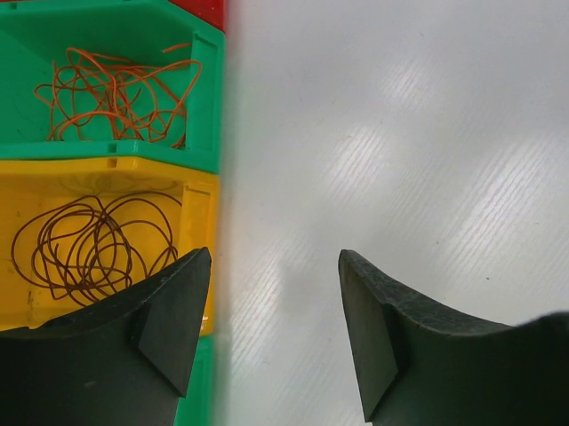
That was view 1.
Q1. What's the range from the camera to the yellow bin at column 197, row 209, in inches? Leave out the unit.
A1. 10.0

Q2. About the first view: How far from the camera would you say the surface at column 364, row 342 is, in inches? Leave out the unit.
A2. 4.2

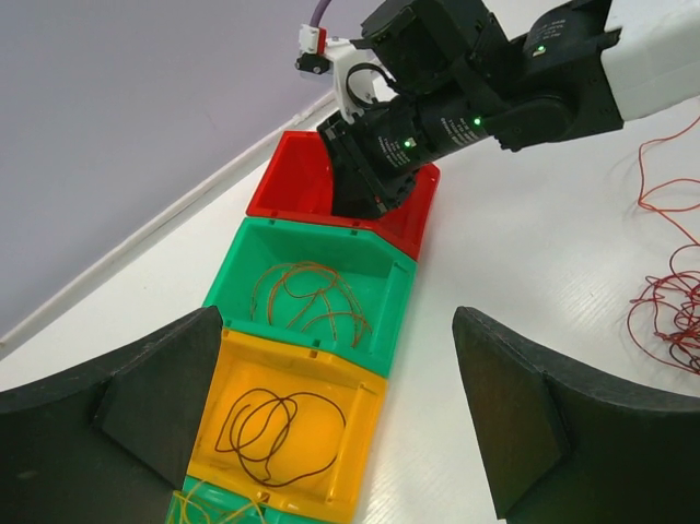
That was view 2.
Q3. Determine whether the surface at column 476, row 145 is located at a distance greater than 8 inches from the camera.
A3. Yep.

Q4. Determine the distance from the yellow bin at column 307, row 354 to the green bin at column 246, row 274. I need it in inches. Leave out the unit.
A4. 5.1

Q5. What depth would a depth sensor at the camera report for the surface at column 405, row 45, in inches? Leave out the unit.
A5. 10.5

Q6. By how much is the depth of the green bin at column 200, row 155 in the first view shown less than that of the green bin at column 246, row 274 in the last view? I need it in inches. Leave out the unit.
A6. 7.2

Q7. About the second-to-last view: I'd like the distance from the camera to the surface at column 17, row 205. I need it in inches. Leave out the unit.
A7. 10.9

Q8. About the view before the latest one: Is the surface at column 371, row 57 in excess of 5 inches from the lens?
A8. Yep.

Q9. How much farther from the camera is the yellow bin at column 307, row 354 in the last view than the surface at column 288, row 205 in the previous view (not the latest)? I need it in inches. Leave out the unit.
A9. 2.6

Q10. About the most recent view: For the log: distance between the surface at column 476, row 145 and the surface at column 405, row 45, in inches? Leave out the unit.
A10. 10.8

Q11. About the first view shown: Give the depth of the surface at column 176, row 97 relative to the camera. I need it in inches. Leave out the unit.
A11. 12.0

